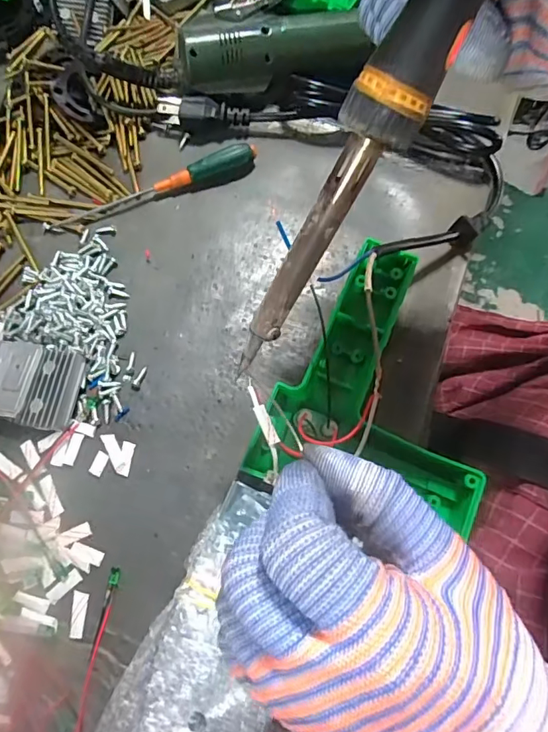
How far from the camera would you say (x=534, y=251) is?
1.235 metres

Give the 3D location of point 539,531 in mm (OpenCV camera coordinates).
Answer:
(164, 101, 316)

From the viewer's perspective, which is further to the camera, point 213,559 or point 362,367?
point 362,367

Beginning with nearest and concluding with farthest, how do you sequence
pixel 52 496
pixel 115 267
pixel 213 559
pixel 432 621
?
pixel 432 621, pixel 213 559, pixel 52 496, pixel 115 267

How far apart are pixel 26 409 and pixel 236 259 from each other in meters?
0.161

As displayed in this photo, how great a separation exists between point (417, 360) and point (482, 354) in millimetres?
176

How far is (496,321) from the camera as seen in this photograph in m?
0.482

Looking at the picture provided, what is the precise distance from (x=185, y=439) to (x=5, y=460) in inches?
4.10

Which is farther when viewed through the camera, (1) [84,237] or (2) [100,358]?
(1) [84,237]

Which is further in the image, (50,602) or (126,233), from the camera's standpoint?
(126,233)

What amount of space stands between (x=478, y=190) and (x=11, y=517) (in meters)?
0.372

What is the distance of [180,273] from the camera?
1.030 ft

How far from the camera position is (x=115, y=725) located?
0.745 feet

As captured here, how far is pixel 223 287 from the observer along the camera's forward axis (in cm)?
31.0

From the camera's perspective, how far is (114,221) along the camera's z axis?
32.0 cm

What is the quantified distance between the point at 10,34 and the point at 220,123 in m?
0.200

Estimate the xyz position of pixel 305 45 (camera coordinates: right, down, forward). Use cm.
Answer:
(2.1, -23.1, 33.4)

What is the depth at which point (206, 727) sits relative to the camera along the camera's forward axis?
0.224 meters

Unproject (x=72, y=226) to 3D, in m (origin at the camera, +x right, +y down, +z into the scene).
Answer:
(-0.141, -0.098, 0.317)

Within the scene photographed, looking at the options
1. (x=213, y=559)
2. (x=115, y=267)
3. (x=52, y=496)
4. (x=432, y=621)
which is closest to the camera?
(x=432, y=621)

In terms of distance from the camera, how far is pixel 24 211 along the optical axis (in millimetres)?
316

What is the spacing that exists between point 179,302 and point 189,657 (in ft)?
0.637

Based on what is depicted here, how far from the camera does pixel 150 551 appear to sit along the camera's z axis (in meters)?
0.259
